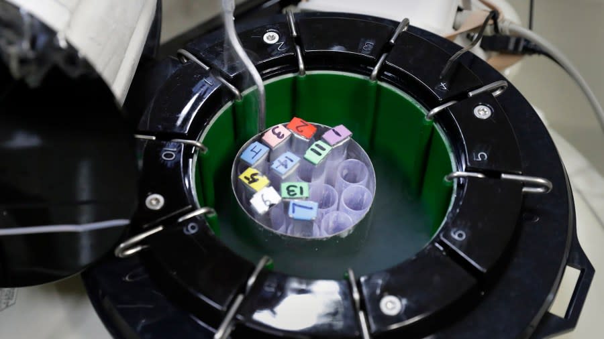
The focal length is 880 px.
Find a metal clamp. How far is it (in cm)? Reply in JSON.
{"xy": [533, 181], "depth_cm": 42.9}
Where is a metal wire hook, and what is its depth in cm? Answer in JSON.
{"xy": [467, 47], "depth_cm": 47.7}
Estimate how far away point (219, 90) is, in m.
0.468
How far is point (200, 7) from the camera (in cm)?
60.3
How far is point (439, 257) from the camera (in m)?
0.412
